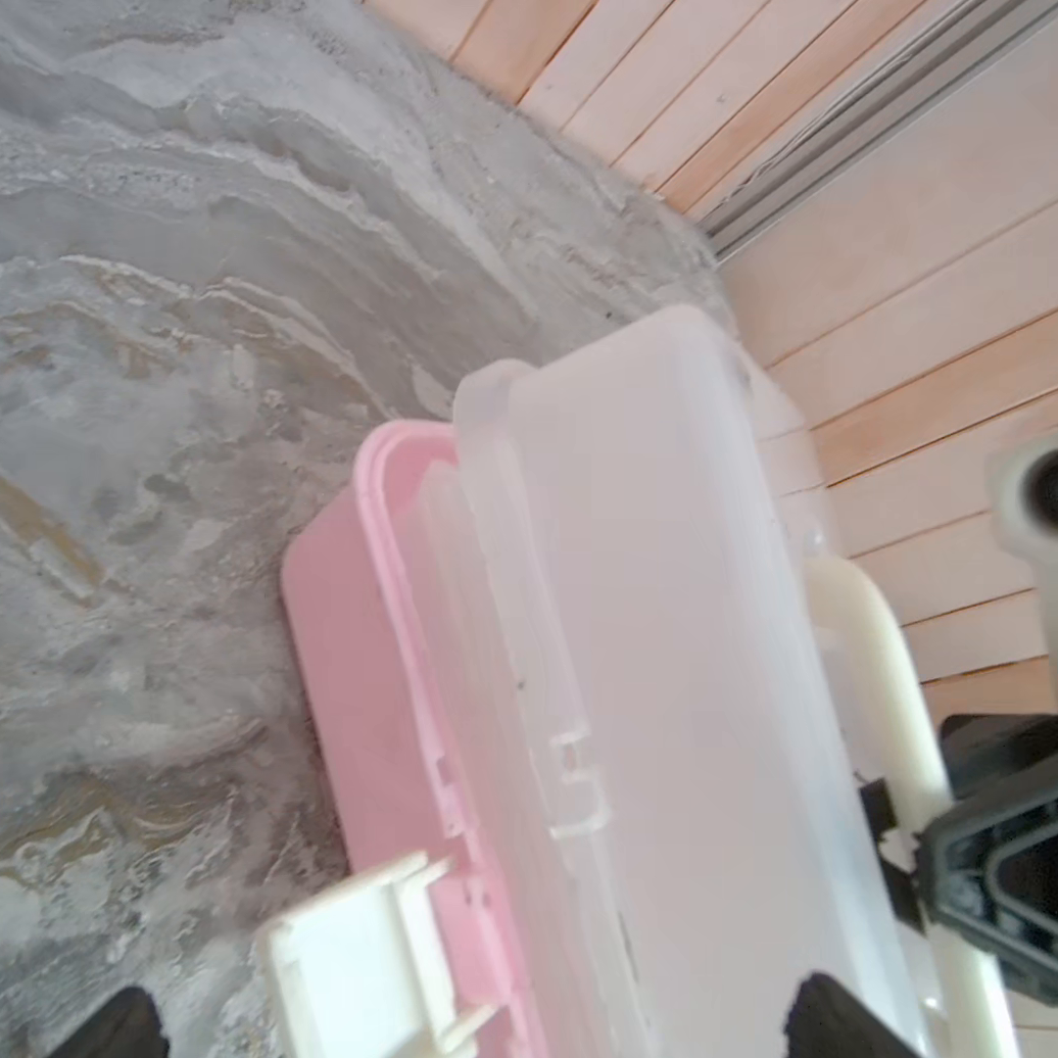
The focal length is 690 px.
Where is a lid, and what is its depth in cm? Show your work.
Pixel: (667, 802)
Endpoints: (487, 830), (840, 737)
Apparent size = sqrt((840 - 487)^2 + (830 - 737)^2) = 365 px
True size ≈ 8.1 cm
Distance = focal length * true size / apparent size = 690 * 8.1 / 365 = 15.3 cm
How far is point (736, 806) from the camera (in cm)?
14.5
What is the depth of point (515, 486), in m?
0.160
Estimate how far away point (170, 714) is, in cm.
20.9
